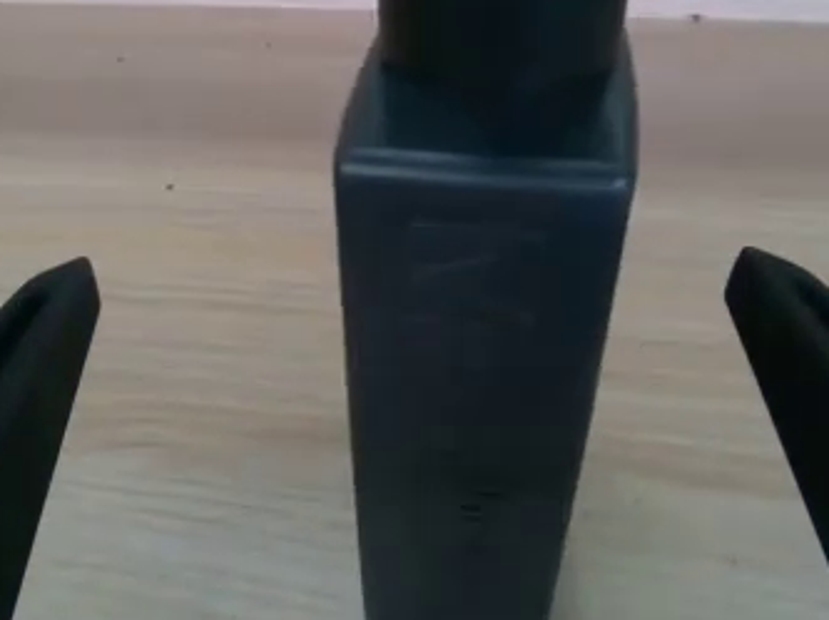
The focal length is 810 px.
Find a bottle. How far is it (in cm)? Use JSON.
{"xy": [484, 367], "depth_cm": 11.3}
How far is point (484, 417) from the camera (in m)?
0.119
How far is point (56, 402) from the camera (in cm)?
10.4
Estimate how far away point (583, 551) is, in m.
0.190
